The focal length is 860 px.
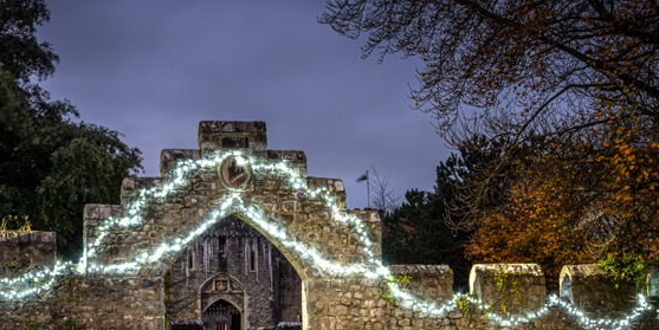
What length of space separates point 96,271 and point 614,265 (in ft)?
29.7

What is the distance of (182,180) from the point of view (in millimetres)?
14816

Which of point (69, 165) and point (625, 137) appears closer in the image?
point (625, 137)

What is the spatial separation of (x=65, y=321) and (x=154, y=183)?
2.77 m

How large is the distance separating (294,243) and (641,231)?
5580 mm

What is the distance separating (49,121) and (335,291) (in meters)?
13.7

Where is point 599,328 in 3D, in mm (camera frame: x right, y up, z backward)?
(4711, -2884, -15585)

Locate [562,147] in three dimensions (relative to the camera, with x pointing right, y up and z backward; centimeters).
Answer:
(322, 23, -1242)

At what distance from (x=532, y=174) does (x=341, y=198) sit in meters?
3.60

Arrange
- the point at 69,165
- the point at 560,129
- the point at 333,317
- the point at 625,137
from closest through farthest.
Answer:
the point at 625,137
the point at 560,129
the point at 333,317
the point at 69,165

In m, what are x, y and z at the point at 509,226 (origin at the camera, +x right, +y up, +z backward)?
(4.98, -1.74, -24.64)

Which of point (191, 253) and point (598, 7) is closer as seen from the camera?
point (598, 7)

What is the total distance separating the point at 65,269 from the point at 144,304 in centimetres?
145

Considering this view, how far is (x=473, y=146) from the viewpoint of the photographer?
13222 mm

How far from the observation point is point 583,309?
15.6 m

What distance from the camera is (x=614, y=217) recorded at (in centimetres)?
1501

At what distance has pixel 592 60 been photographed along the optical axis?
10838 mm

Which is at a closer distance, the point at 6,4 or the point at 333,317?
the point at 333,317

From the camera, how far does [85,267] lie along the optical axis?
1402 centimetres

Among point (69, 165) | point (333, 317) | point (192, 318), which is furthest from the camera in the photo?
point (192, 318)

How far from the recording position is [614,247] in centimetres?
1571

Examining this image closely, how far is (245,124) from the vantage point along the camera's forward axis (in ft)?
50.5

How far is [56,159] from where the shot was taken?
2221 centimetres
